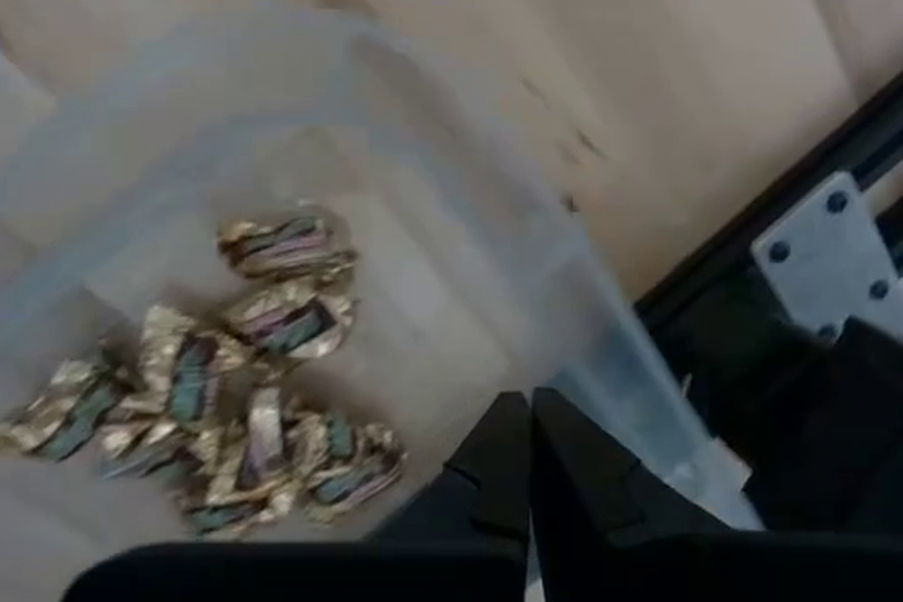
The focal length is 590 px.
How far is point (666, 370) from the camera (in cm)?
27.3
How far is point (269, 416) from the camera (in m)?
0.22
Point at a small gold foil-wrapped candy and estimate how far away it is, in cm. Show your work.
Pixel: (44, 432)
Edges: (15, 453), (114, 368)
Size in pixels = √((114 - 15)² + (453 - 368)²) = 130 px
Actual size ≈ 4.4 cm
Distance = focal length · actual size / size in pixels = 590 · 4.4 / 130 = 20.0 cm
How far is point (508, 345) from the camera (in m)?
0.26
